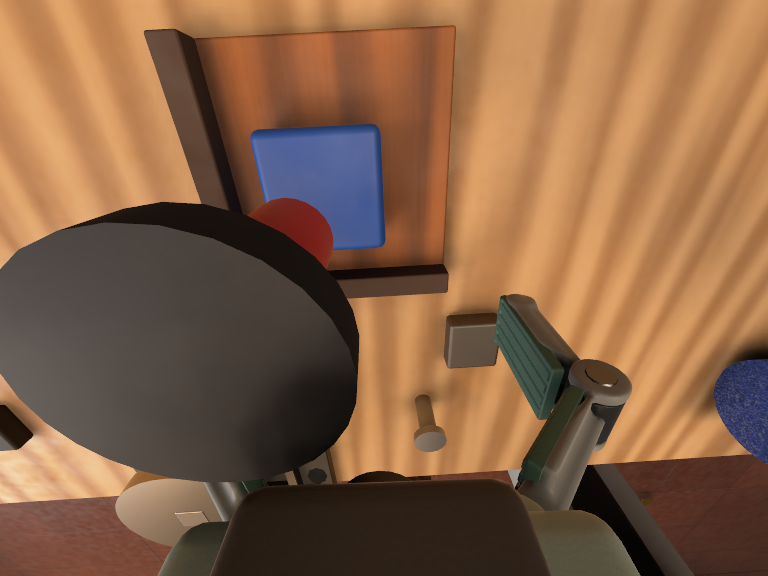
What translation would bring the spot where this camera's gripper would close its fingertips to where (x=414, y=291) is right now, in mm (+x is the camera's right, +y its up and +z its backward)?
(25, 13, -128)

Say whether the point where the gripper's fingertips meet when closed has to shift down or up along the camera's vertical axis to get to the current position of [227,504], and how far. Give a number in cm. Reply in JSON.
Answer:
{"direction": "down", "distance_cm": 3.5}

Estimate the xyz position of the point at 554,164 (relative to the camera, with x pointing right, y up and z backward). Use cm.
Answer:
(14.3, 10.3, -24.9)

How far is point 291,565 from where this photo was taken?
0.03 meters

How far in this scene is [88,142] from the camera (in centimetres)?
22.8

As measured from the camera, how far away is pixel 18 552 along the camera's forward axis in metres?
2.06

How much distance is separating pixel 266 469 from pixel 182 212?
5.6 centimetres

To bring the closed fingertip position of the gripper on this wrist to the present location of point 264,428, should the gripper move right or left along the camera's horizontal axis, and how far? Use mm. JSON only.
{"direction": "left", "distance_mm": 26}

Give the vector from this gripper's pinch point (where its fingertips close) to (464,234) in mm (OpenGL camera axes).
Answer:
(72, 66, -140)

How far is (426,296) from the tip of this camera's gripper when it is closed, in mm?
175

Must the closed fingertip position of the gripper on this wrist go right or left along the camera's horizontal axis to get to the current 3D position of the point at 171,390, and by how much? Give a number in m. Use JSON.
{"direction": "left", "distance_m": 0.040}

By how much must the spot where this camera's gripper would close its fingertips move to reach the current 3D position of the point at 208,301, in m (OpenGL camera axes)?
(-0.029, 0.014, 0.091)

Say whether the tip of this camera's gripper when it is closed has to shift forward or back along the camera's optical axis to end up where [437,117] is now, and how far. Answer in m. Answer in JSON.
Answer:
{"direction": "forward", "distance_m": 0.083}

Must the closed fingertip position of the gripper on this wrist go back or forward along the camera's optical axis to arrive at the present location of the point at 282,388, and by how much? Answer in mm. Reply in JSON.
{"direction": "back", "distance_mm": 82}

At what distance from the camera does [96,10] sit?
0.19 m

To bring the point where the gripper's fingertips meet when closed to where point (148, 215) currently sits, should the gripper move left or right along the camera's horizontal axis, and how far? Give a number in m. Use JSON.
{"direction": "left", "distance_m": 0.036}

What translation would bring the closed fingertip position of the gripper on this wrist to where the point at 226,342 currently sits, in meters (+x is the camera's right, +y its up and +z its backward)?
(-0.028, 0.007, 0.087)

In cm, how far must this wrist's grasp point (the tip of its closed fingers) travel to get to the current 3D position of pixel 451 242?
16.6

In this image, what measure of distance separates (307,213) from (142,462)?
0.08 metres

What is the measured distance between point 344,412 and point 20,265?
0.174ft
